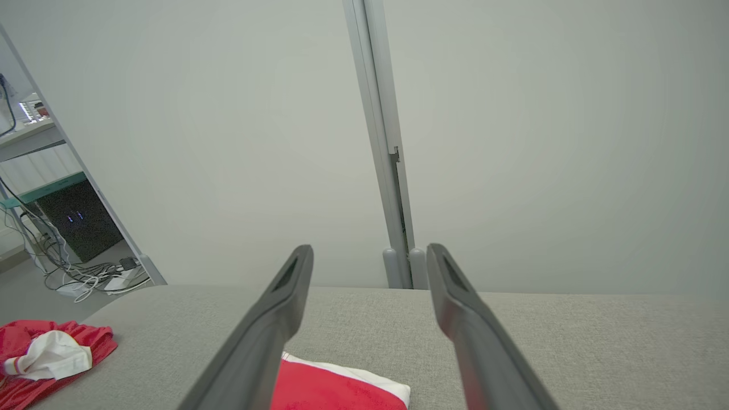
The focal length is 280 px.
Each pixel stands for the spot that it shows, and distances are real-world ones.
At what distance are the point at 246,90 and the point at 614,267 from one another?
900 millimetres

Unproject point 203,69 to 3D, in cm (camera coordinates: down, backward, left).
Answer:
(-36.2, -62.9, 36.8)

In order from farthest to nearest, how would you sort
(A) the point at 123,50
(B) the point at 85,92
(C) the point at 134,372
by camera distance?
(B) the point at 85,92, (A) the point at 123,50, (C) the point at 134,372

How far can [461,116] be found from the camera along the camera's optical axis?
1.756 ft

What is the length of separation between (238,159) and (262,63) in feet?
0.812

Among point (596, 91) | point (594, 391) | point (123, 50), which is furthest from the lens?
point (123, 50)

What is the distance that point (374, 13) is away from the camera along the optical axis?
493 millimetres

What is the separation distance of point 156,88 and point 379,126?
575 mm

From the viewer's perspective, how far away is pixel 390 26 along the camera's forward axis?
49.5 cm

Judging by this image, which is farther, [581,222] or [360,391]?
[581,222]

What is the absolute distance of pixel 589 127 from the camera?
0.485 metres

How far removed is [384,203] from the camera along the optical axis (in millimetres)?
676

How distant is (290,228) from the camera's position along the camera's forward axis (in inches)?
31.24

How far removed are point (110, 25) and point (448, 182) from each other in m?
0.880

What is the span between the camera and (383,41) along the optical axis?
511 millimetres

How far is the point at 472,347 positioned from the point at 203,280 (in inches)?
45.27

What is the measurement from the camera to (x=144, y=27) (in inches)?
24.21

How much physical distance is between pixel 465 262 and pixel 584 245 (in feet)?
0.818

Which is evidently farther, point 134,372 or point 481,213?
point 481,213

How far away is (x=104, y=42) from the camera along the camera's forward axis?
0.660m

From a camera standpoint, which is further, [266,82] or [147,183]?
[147,183]

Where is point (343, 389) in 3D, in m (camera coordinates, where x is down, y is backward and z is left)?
(0.139, -0.240, 0.018)

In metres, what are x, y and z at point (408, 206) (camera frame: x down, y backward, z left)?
(-0.051, -0.659, -0.104)
